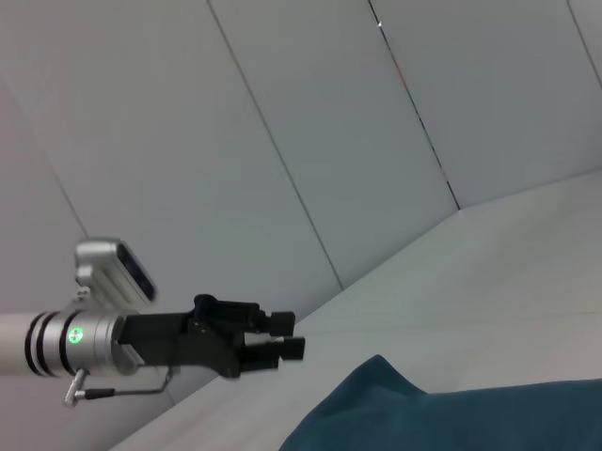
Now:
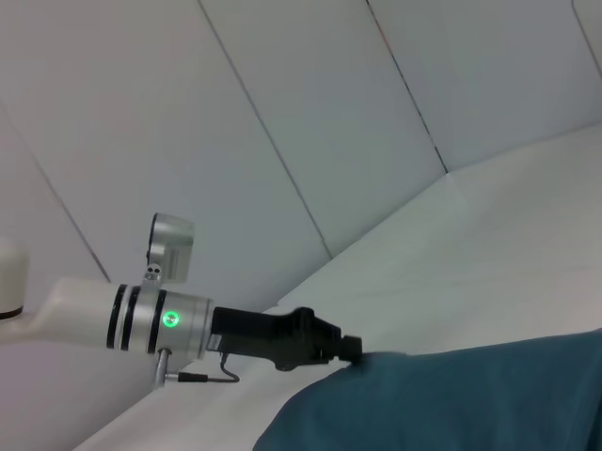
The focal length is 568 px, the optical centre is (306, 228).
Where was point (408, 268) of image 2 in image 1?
[420, 304]
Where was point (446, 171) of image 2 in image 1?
[458, 208]
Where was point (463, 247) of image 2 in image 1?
[475, 285]
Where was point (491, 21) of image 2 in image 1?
[506, 63]
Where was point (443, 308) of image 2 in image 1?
[455, 347]
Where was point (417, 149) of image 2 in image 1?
[429, 185]
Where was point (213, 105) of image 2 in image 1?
[232, 136]
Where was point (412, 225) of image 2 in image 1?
[423, 261]
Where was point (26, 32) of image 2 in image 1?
[55, 61]
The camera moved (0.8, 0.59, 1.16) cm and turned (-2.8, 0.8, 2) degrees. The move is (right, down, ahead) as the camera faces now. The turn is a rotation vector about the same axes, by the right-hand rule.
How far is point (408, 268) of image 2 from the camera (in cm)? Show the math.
Same point in image 1: (420, 304)
Lens distortion: small
Without the rotation = (420, 304) rotated by (2.8, -0.8, -2) degrees = (413, 272)
Disparity in x = 413 - 408 = 5 px, too small to triangulate
Estimated depth ≈ 81.8 cm
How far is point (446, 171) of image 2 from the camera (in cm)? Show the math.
Same point in image 1: (458, 208)
Lens distortion: small
Without the rotation = (458, 208) rotated by (2.8, -0.8, -2) degrees = (449, 175)
Disparity in y = 175 - 171 = 4 px, too small to triangulate
Estimated depth ≈ 136.0 cm
